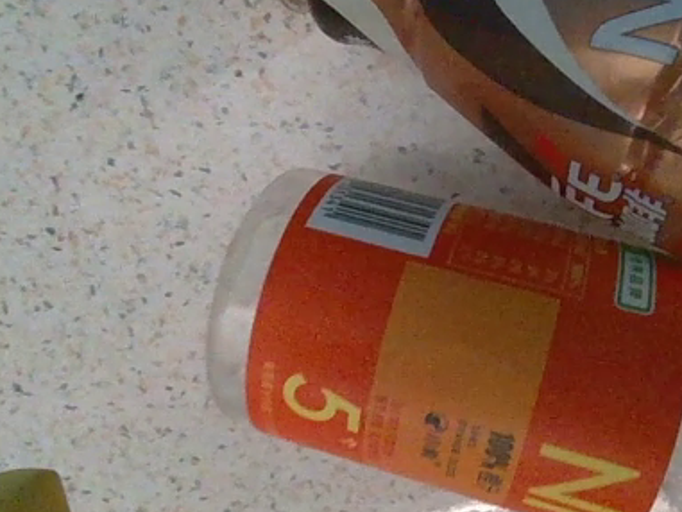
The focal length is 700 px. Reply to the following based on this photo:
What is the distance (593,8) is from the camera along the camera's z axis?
0.333 feet

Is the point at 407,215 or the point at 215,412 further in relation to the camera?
the point at 215,412

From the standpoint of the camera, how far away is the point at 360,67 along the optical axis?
0.568 feet

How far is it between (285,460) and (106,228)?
0.087 m

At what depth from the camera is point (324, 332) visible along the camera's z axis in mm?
125

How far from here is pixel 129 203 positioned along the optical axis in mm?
209

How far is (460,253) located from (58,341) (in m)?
0.156

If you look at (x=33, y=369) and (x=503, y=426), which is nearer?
(x=503, y=426)

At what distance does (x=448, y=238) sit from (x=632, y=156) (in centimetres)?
3.6

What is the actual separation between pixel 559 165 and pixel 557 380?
0.037 meters

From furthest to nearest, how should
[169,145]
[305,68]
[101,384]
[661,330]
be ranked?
[101,384]
[169,145]
[305,68]
[661,330]

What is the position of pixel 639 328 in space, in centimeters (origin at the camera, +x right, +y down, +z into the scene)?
(5.0, 1.2, 11.5)

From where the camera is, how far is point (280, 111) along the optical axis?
0.184 m

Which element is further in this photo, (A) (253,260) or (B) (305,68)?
(B) (305,68)

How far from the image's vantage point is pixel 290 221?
133 millimetres

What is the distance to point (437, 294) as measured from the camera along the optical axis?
4.81 inches

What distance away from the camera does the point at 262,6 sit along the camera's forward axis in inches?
7.05

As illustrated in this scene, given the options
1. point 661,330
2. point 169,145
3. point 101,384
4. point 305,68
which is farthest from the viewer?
point 101,384

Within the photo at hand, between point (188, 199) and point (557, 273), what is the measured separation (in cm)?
11.5

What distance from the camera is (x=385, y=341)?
0.122 meters

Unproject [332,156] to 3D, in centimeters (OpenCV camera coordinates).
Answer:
(-0.2, -2.6, 18.2)

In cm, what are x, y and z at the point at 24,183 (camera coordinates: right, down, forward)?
(-9.6, -2.2, 22.1)

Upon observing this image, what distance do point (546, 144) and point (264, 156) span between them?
91mm
